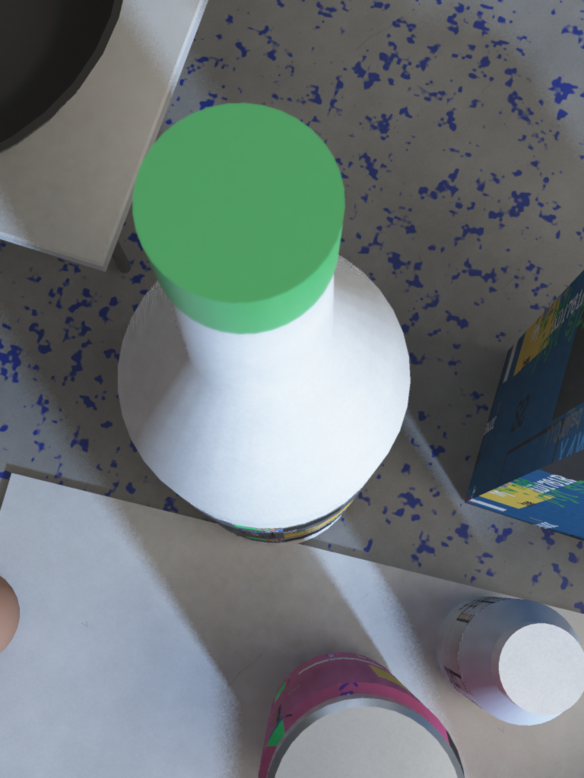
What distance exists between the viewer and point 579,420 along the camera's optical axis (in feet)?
0.872

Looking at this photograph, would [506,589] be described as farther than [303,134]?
Yes

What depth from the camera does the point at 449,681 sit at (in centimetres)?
40.0

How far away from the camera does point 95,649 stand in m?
0.413

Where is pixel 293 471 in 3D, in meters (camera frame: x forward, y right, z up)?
(0.221, 0.000, -0.019)

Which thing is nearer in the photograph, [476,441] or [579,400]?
[579,400]

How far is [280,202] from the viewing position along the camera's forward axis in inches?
5.27

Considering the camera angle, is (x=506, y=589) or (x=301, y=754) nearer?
(x=301, y=754)

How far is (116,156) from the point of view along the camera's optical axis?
14.11 inches

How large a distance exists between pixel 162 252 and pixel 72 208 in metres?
0.236

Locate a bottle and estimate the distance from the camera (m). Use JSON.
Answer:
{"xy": [256, 330], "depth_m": 0.146}

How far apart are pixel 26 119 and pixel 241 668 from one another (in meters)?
0.240

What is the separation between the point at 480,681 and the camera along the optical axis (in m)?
0.341

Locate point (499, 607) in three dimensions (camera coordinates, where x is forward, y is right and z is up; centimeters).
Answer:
(35.1, 7.6, -8.1)

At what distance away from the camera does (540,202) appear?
1.496ft

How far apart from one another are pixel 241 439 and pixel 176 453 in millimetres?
25

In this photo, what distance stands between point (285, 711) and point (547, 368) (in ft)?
0.482

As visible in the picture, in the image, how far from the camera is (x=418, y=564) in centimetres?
42.3
